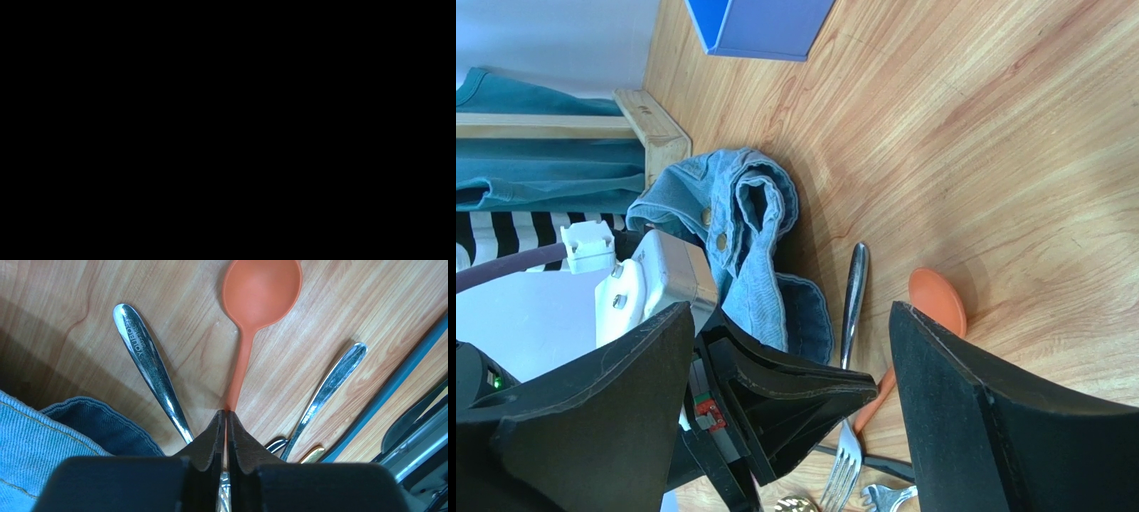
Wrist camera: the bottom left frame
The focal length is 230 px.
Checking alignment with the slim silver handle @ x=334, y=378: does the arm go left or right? right
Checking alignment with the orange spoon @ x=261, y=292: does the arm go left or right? right
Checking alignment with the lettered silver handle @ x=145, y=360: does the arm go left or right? left
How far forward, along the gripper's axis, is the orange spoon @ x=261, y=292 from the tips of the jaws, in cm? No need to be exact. 4
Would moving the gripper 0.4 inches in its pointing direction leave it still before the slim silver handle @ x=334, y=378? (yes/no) yes
